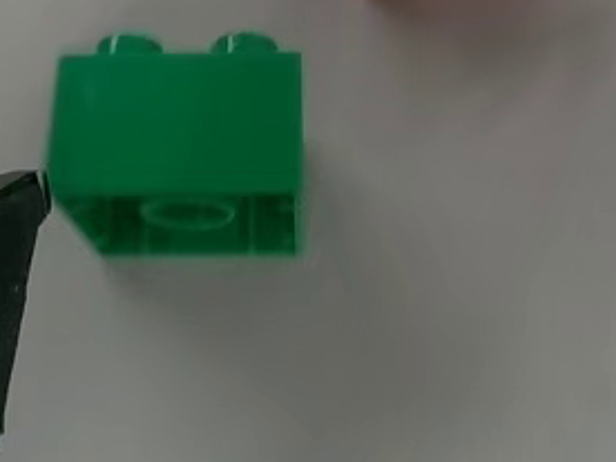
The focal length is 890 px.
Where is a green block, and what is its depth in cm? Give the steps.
Position in the image: (177, 148)
Edge pixels: (49, 147), (301, 143)
Apparent span = √((301 − 49)² + (147 − 143)²) = 252 px
Actual span ≈ 3.3 cm
Distance from the camera = focal length × actual span ÷ apparent span = 890 × 3.3 ÷ 252 = 11.7 cm
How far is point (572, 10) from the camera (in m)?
0.161
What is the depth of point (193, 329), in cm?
13.9
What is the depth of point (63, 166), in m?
0.114
